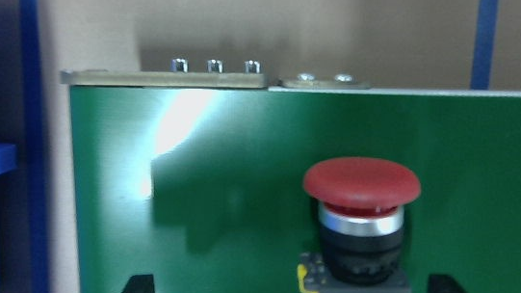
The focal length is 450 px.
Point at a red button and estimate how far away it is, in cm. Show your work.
Pixel: (357, 183)
Opposite edges: (303, 185), (420, 185)
Span in pixels = 420 - 303 = 117 px
Actual span: about 4.5 cm
Distance from the camera = focal length * actual span / span in pixels = 450 * 4.5 / 117 = 17.3 cm
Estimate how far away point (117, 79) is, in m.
0.171
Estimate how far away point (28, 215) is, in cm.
25.4
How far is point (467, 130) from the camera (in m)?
0.175
